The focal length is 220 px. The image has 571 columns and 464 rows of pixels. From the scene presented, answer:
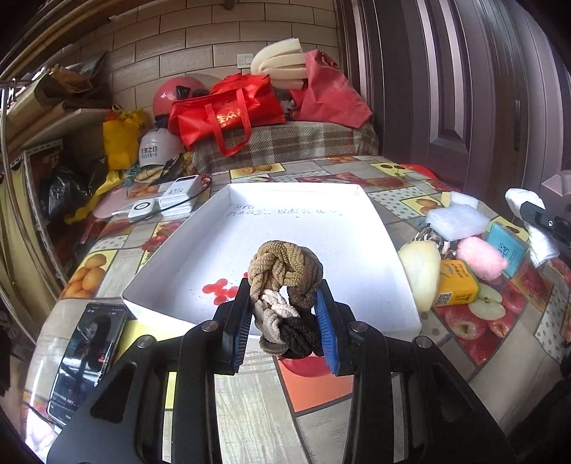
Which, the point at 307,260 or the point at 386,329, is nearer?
the point at 307,260

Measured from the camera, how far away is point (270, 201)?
40.9cm

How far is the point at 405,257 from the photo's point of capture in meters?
0.171

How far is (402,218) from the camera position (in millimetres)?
349

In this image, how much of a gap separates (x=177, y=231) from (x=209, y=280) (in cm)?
8.1

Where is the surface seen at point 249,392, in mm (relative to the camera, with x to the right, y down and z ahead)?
(-24, 116, 128)

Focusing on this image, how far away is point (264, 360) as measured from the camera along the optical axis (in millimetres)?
152

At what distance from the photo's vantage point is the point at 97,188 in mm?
653

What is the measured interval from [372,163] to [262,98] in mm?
439

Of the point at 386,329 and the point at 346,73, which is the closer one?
the point at 386,329

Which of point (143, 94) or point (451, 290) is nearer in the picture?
point (451, 290)

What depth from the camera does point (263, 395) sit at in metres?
0.126

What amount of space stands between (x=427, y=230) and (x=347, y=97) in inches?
28.21

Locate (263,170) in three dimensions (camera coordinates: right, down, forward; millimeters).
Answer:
(-55, -185, 630)

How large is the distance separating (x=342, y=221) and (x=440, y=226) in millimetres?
162

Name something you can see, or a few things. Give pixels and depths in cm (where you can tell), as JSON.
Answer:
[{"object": "yellow pack", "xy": [459, 284], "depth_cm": 16.3}, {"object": "phone", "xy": [86, 357]}, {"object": "power bank", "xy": [180, 196], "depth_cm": 39.7}, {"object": "white charger", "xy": [143, 208], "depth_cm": 40.6}, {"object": "cream foam wedge", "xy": [421, 275], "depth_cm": 14.7}, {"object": "white box lid", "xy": [214, 250], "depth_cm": 28.6}]

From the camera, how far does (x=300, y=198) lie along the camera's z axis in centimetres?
39.4

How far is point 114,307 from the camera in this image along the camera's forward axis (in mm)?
177
